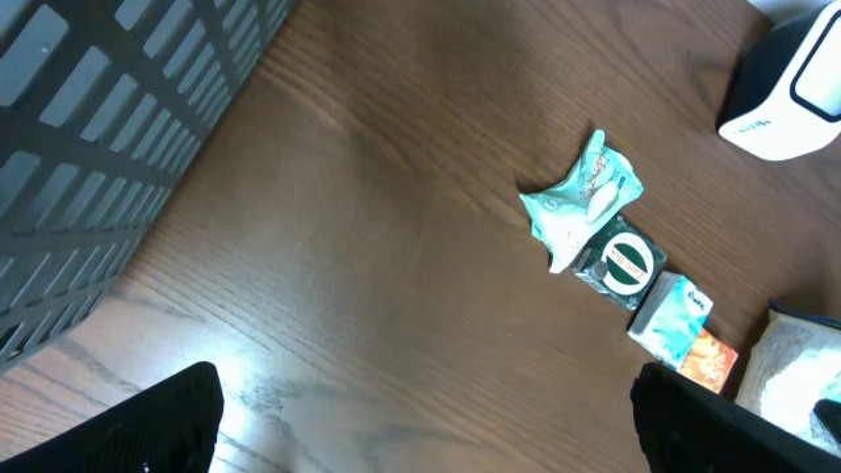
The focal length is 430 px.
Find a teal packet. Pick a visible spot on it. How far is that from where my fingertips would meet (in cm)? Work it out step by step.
Where the fingertips would meet: at (419, 388), depth ~ 9.5 cm
Teal packet: at (576, 205), depth ~ 36.4 cm
Forward = object depth - fingertip depth = 36.4 - 9.5 = 26.9 cm
Right of the fingertips ~ 13.1 cm
Down from the fingertips ~ -6.1 cm
Distance = sqrt(forward**2 + right**2 + down**2) = sqrt(26.9**2 + 13.1**2 + (-6.1)**2) = 30.5 cm
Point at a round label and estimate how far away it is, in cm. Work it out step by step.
Pixel: (628, 258)
Edges: (627, 233), (627, 294)
Size in the image = 294 - 233 = 61 px
Actual size ~ 5.5 cm
Depth = focal length * actual size / size in the image = 430 * 5.5 / 61 = 38.8 cm
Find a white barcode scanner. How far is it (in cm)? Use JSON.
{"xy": [781, 117], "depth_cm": 38.9}
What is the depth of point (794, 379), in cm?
39.4
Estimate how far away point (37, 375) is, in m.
0.298
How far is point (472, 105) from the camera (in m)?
0.376
